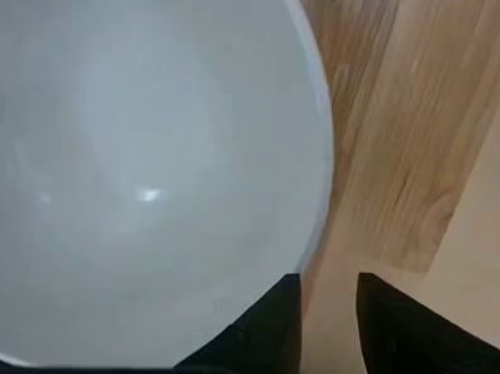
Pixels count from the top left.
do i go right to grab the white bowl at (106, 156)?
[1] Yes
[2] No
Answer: [2] No
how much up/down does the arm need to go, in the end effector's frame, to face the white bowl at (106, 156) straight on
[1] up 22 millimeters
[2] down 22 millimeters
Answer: [1] up 22 millimeters
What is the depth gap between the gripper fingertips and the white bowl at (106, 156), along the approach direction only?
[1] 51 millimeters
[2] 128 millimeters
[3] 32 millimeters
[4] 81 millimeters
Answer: [4] 81 millimeters
